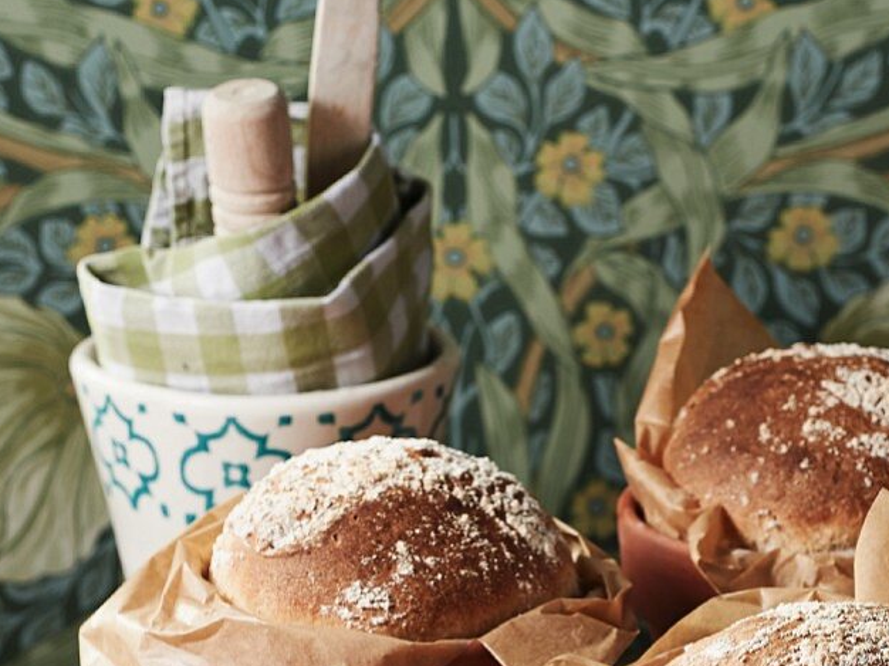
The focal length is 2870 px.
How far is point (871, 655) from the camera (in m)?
0.833
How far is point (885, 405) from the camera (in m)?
1.013
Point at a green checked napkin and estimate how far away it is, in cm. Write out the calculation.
Location: (266, 280)
Edges: (81, 293), (429, 267)
Size in the image = sqrt((429 - 81)^2 + (293 - 267)^2) = 349 px
Actual size ≈ 12.7 cm
Distance = focal length * actual size / size in the image = 2870 * 12.7 / 349 = 104.4 cm
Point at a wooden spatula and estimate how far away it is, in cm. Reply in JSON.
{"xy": [344, 41], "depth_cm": 105.7}
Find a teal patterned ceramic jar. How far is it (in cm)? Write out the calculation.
Location: (229, 438)
Edges: (97, 466), (450, 391)
Size in the image = sqrt((450 - 97)^2 + (466 - 391)^2) = 361 px
Actual size ≈ 13.2 cm
Distance = focal length * actual size / size in the image = 2870 * 13.2 / 361 = 104.9 cm
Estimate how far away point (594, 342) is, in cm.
125.6
